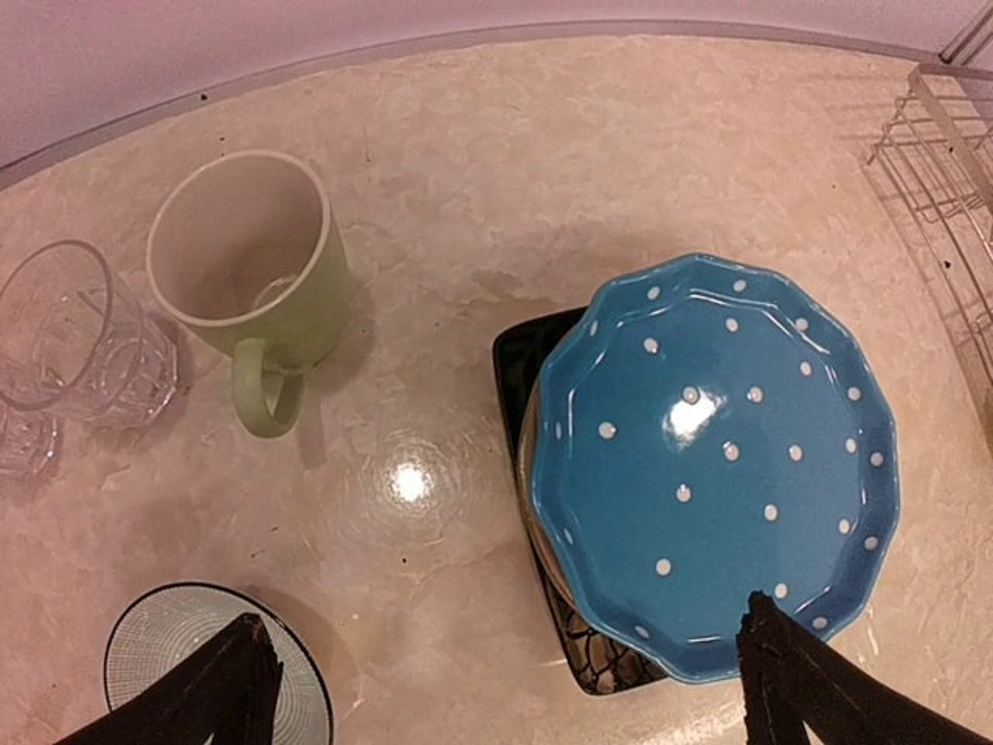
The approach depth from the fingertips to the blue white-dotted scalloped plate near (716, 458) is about 130 millimetres.
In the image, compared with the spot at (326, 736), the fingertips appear higher.
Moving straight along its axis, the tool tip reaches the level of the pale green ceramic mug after 198 millimetres.
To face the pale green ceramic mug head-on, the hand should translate 130 millimetres to the left and 30 millimetres up.
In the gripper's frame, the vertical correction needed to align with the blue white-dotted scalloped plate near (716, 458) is 50 millimetres down.
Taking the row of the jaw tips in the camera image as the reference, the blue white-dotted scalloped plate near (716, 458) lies above it.
